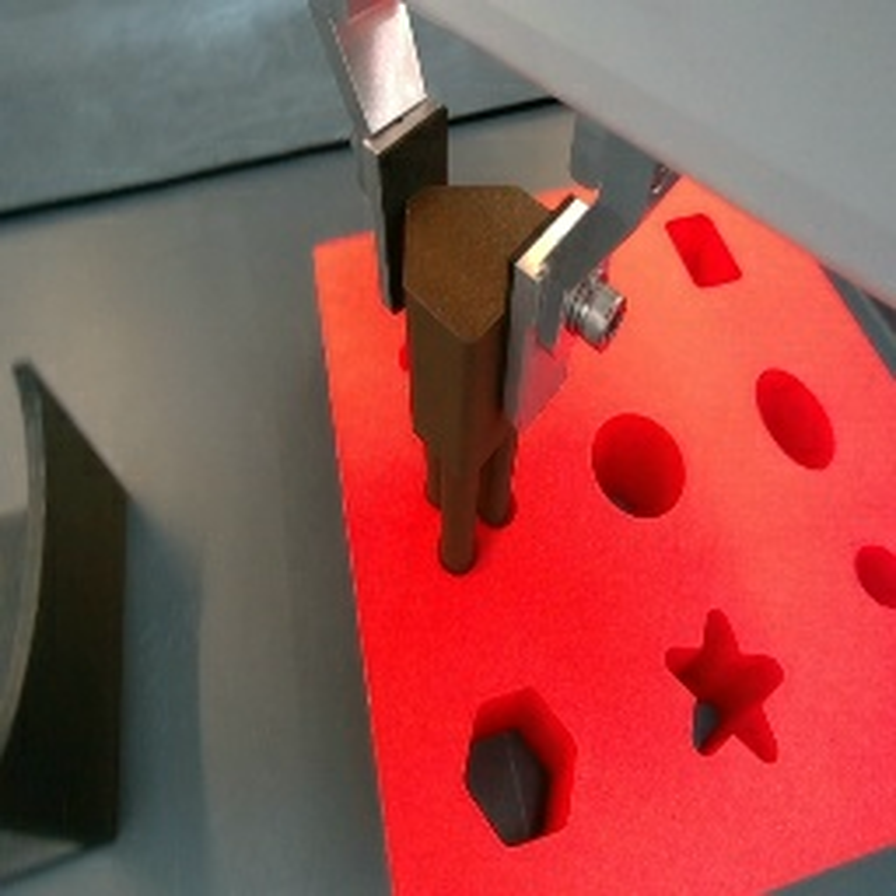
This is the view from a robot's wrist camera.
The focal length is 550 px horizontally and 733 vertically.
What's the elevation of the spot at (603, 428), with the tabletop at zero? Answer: About 48 millimetres.
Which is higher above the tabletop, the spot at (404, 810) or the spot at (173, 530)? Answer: The spot at (404, 810).
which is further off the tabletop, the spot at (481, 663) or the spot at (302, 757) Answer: The spot at (481, 663).
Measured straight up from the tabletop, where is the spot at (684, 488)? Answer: About 50 millimetres.
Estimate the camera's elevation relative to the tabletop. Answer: About 234 millimetres.
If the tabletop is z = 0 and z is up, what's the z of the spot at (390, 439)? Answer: About 50 millimetres.
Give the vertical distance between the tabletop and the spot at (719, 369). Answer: About 50 millimetres.
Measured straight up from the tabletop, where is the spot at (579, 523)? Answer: About 50 millimetres.
